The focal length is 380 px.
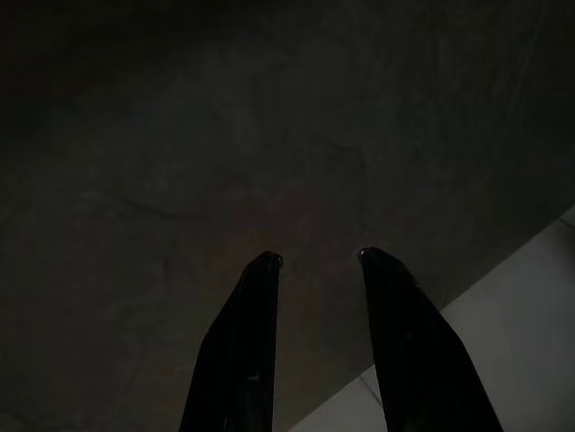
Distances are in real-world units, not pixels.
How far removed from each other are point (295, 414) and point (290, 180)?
530 millimetres

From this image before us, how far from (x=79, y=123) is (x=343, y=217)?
19.3 cm

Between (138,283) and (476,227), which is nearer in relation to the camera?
(138,283)

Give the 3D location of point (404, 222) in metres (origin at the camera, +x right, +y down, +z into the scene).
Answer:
(0.110, 0.006, 0.356)

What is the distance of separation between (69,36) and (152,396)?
0.896 feet

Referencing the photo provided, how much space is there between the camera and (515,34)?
0.258 meters

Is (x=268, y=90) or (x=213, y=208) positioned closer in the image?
(x=268, y=90)

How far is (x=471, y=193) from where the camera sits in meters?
0.402

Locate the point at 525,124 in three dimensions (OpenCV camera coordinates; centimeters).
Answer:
(23.2, -8.9, 36.4)

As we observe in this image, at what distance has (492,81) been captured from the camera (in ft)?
0.918

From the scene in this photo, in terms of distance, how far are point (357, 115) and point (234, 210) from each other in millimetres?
91

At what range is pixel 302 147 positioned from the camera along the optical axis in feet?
0.706

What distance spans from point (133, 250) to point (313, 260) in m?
0.150

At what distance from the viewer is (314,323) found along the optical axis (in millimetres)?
394

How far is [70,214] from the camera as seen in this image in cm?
16.4

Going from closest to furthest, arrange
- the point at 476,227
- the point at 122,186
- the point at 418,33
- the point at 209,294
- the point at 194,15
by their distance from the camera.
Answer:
the point at 194,15 < the point at 122,186 < the point at 418,33 < the point at 209,294 < the point at 476,227

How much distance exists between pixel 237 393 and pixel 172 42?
12.6cm

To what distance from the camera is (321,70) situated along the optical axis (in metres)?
0.187

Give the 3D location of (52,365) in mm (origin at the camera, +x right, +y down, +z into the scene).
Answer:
(-135, 86, 218)

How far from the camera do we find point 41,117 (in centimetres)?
13.4

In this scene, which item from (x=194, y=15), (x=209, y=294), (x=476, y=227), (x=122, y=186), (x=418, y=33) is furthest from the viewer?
(x=476, y=227)

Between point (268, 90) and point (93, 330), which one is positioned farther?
point (93, 330)

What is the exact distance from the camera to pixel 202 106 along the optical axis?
16.5 centimetres
